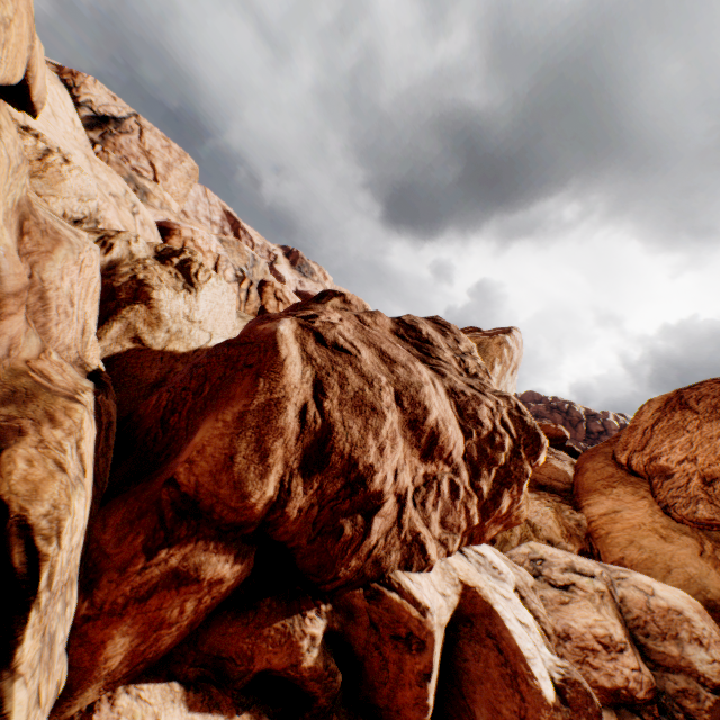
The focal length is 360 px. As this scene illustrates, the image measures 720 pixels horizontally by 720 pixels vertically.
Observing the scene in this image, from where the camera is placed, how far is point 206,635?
30.8 feet

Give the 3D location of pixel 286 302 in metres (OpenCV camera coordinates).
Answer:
(-10.87, -8.54, 53.09)

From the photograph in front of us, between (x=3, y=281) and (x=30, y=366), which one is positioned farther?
(x=30, y=366)

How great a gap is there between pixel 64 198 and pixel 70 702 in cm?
2012

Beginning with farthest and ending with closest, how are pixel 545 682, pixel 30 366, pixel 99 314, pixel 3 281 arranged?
1. pixel 99 314
2. pixel 545 682
3. pixel 30 366
4. pixel 3 281

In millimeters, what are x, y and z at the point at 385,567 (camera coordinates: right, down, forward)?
(753, 6171, 10703)

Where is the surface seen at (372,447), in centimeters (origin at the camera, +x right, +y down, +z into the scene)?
(39, 263, 1088)

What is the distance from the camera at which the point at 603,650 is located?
16.9m

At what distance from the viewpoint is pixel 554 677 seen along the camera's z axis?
9.84m

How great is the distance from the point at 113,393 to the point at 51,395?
418 centimetres

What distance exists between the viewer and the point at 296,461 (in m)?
9.84

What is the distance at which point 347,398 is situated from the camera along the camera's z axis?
11391mm

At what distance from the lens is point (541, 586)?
19.5 m

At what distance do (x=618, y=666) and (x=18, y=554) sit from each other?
23.1 metres

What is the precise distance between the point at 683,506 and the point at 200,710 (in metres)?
28.6

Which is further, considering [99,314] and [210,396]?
[99,314]

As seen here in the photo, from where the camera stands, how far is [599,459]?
98.2ft

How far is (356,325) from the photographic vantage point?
49.8 feet

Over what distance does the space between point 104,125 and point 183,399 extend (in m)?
96.0

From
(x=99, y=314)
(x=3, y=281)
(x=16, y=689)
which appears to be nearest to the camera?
(x=16, y=689)

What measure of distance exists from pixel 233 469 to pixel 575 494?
103ft

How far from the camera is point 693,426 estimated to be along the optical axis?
23.9 metres

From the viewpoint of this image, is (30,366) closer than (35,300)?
Yes
